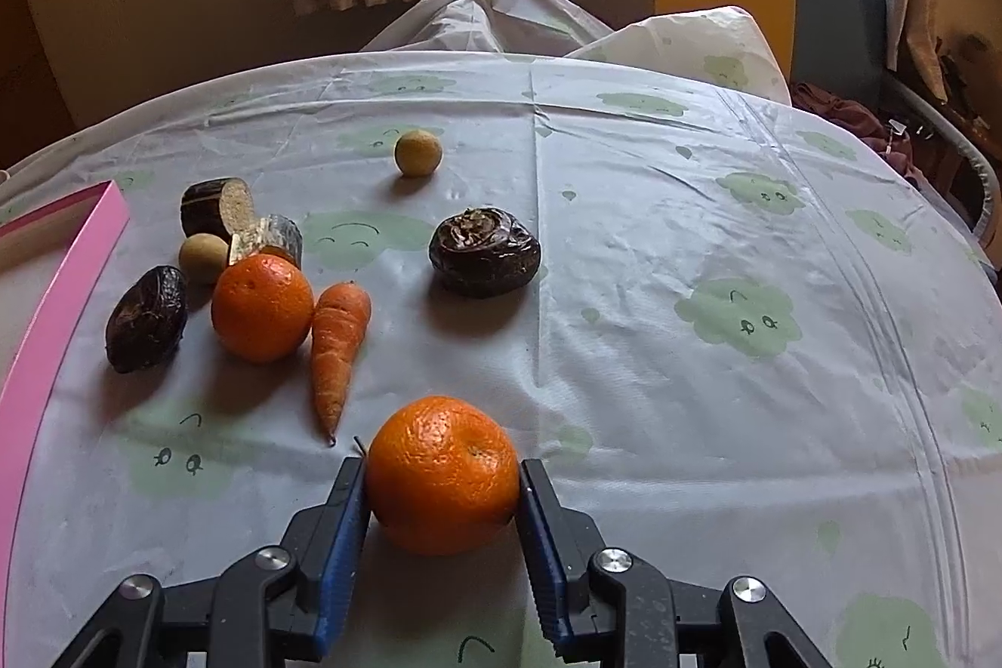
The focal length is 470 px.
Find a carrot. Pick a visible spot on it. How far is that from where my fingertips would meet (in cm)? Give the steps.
Where the fingertips would meet: pixel (444, 476), depth ≈ 12.9 cm
Carrot: pixel (335, 343), depth ≈ 15.5 cm
Ahead = object depth - fingertip depth = 15.5 - 12.9 = 2.6 cm
Right of the fingertips ≈ -3.7 cm
Down from the fingertips ≈ -3.8 cm
Straight-line distance = sqrt(ahead^2 + right^2 + down^2) = sqrt(2.6^2 + (-3.7)^2 + (-3.8)^2) = 5.9 cm
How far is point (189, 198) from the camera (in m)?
0.197
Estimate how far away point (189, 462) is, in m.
0.143
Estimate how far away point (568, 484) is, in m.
0.131
